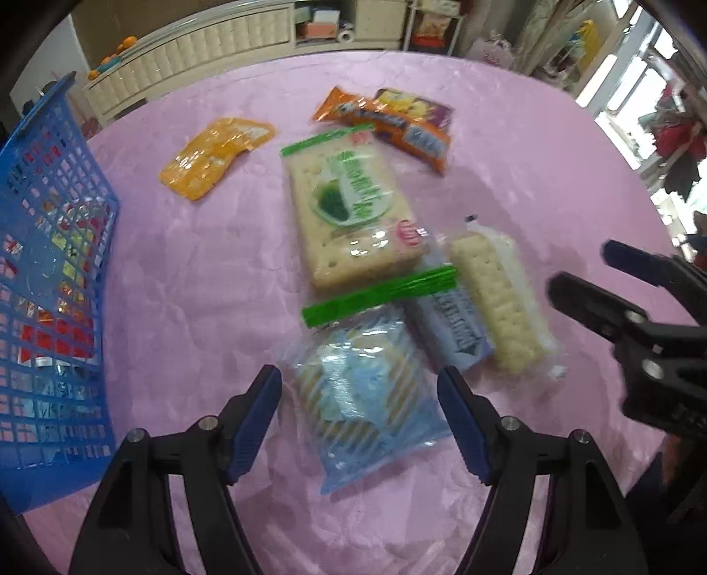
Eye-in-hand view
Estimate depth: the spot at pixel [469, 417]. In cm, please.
7.7
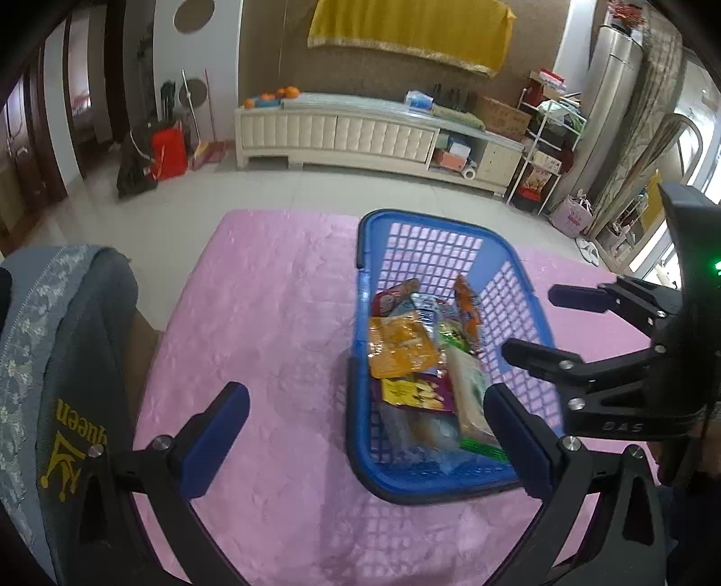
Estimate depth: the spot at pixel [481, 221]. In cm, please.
132.9
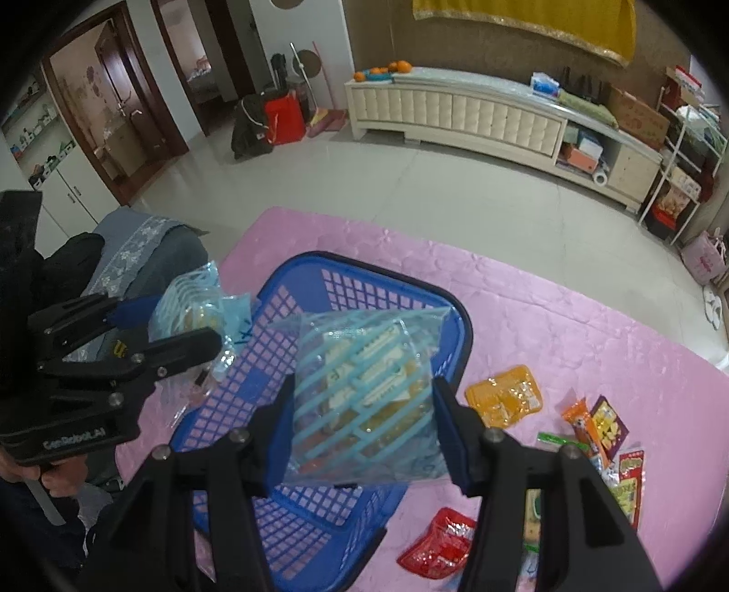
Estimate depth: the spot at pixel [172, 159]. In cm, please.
190.5
